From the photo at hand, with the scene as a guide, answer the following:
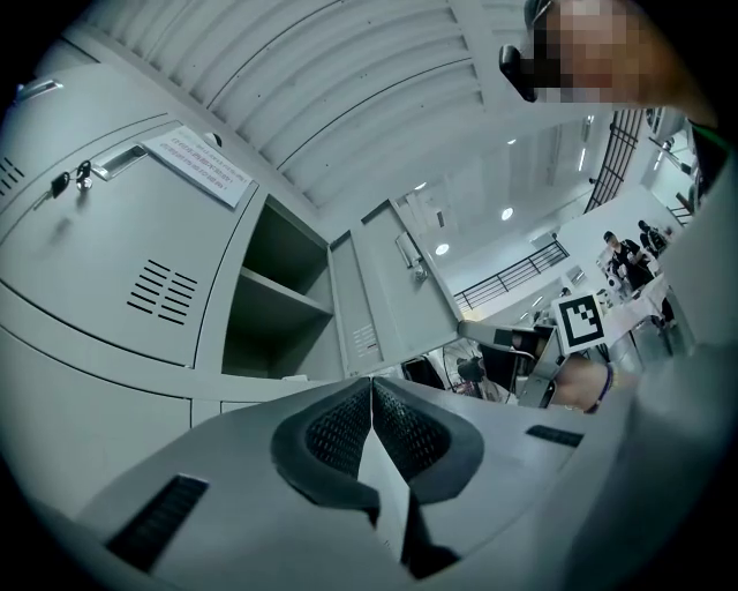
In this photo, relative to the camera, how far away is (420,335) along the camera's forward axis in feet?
0.987

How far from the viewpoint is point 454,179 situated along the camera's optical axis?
10.255ft

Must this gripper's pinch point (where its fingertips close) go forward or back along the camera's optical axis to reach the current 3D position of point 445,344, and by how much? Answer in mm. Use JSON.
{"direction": "forward", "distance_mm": 162}

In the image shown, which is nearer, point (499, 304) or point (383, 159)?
point (383, 159)

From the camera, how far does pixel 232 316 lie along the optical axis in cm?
37.6

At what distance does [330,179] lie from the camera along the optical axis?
132.7 cm

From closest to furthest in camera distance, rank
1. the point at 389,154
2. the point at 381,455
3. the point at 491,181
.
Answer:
the point at 381,455 → the point at 389,154 → the point at 491,181

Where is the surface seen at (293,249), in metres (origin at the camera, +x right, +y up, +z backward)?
(-0.243, 0.143, -0.532)

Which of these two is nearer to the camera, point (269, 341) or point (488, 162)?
point (269, 341)

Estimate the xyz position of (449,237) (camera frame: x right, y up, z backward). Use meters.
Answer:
(2.414, 1.698, -4.813)

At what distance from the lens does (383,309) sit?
0.363 metres

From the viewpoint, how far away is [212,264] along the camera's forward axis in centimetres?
19.1

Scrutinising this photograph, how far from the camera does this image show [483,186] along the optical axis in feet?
10.735

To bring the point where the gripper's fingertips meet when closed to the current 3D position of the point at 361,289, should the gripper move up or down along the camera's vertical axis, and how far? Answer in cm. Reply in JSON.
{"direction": "up", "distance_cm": 6.5}

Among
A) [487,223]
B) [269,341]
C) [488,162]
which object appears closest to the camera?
[269,341]

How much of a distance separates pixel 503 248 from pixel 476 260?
111.5cm

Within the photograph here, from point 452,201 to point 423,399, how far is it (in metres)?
4.705

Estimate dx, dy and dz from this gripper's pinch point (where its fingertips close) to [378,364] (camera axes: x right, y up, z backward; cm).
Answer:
(1.2, -8.2, -21.1)

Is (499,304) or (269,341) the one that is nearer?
(269,341)

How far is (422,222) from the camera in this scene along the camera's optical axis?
453.7cm

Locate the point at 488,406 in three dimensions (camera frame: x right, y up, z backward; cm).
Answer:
(5.2, -4.9, -5.9)

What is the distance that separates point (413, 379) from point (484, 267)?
17.926 ft

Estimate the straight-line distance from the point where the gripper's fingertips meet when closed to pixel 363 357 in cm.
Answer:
25.1

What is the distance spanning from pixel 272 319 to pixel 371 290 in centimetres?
27.7

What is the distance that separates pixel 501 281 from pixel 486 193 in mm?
3349

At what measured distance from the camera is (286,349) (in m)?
0.541

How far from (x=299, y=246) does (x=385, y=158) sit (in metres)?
1.293
